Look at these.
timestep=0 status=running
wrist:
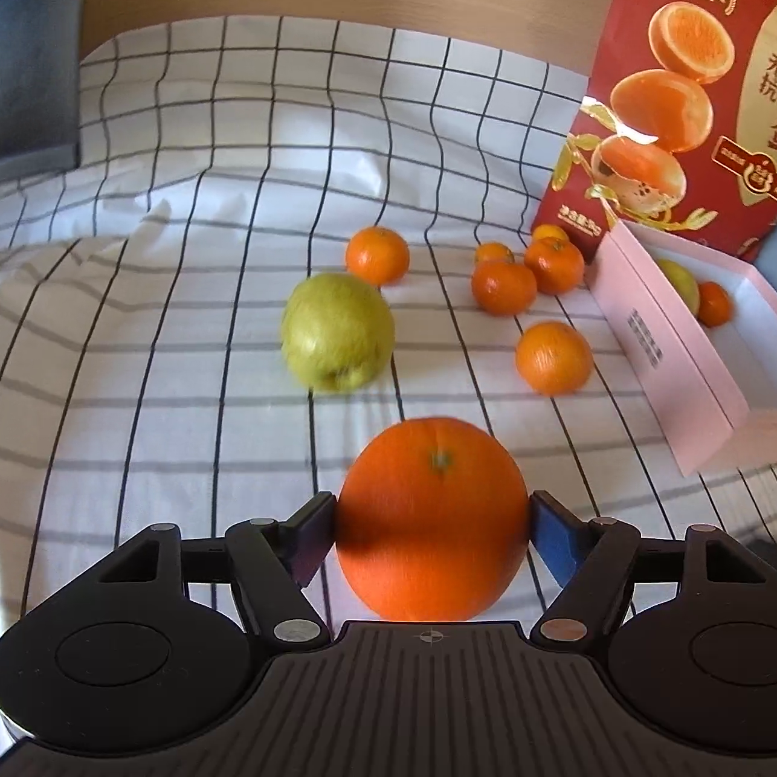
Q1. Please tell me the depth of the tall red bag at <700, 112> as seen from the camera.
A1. Depth: 27.0 cm.

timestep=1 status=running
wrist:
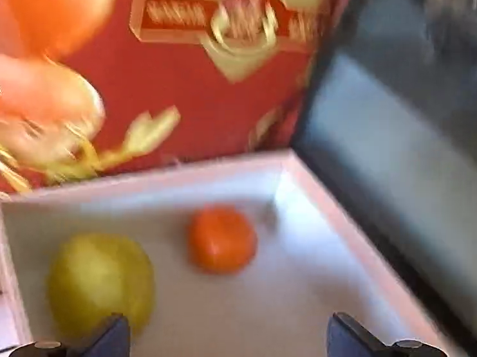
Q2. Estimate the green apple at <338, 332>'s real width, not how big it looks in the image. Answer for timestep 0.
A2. Approximately 5.5 cm.

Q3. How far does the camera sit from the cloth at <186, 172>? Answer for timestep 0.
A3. I'd say 27.9 cm.

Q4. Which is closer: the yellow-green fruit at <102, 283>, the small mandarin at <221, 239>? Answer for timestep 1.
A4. The yellow-green fruit.

